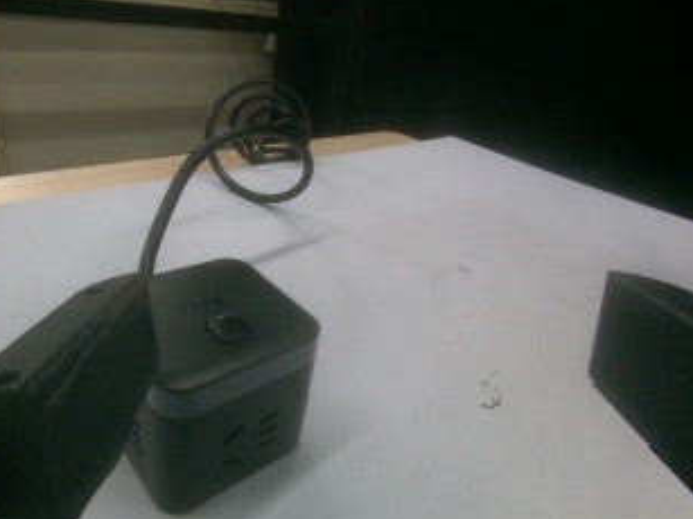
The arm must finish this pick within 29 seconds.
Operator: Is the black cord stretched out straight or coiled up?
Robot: Loosely coiled
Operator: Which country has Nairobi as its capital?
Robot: Kenya
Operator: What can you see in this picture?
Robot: A dark cube-shaped power outlet with a coiled black cord, a white work surface with a few dark marks, and two dark gripper jaws.
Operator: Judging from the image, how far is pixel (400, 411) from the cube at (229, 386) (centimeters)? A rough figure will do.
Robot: Just about 10 cm.
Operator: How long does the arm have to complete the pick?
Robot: 29 seconds
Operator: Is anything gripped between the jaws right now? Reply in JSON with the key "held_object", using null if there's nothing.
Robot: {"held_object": null}
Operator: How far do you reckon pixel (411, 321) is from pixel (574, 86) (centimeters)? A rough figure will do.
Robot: It's about 72 cm.
